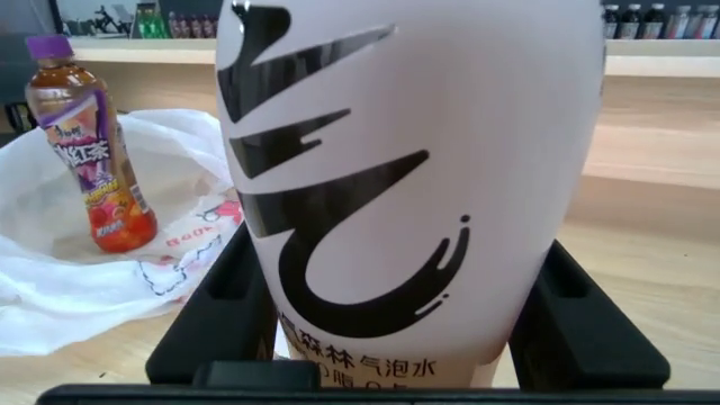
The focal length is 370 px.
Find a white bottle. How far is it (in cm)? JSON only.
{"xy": [416, 179], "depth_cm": 5.6}
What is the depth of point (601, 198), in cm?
46.9
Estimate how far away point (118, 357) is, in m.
0.29
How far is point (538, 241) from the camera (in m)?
0.07
